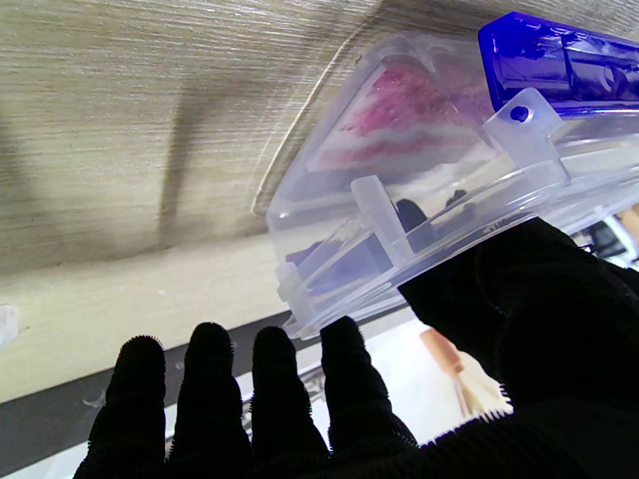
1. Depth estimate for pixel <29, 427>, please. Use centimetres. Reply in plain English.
The range from the camera to pixel <29, 427> is 36.2 centimetres.
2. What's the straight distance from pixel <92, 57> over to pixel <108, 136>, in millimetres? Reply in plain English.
Going straight from pixel <92, 57> to pixel <108, 136> covers 27 millimetres.
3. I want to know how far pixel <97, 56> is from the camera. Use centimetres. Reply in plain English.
The range from the camera to pixel <97, 56> is 8.1 centimetres.
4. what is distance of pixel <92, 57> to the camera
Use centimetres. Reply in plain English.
Along the camera's viewing axis, pixel <92, 57> is 8.1 centimetres out.
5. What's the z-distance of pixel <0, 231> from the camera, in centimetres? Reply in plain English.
Pixel <0, 231> lies at roughly 12.1 centimetres from the camera.
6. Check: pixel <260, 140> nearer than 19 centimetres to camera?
yep
